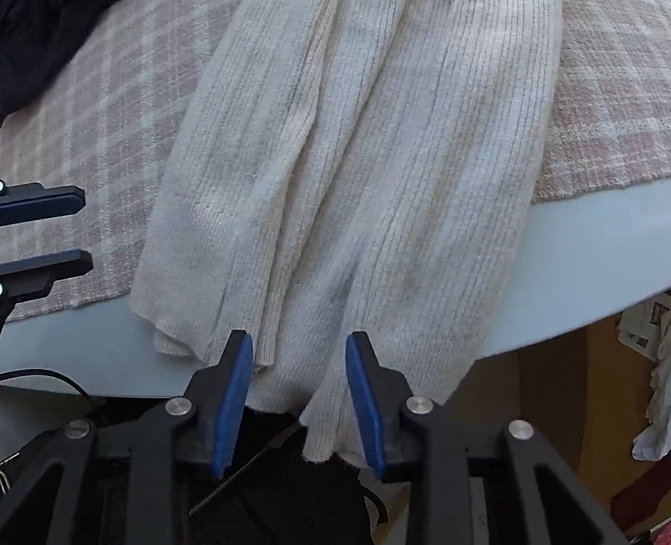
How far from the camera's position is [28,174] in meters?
0.202

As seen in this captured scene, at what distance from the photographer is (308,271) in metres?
0.156

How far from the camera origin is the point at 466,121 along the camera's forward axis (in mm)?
133

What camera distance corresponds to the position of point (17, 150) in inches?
8.18

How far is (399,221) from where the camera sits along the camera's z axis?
13.7cm

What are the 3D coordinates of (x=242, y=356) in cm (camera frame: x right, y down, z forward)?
(-2.6, 2.5, 9.6)

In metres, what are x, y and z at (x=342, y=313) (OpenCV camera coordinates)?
(0.003, 0.018, 0.150)

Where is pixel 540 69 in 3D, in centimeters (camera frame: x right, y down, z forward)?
(10.1, -9.3, 12.3)

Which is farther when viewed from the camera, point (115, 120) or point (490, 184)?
point (115, 120)

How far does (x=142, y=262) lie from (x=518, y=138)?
191mm

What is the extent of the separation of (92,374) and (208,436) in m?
0.185

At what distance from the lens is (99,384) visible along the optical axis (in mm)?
187

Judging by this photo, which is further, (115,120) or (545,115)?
(115,120)

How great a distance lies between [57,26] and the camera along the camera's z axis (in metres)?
0.181

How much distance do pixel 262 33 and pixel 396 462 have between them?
189 mm

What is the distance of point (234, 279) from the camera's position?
0.490ft

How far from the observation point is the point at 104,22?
18.6 centimetres

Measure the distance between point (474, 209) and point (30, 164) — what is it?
0.331 m

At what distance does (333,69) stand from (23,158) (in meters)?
0.286

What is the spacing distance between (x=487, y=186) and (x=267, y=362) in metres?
0.121
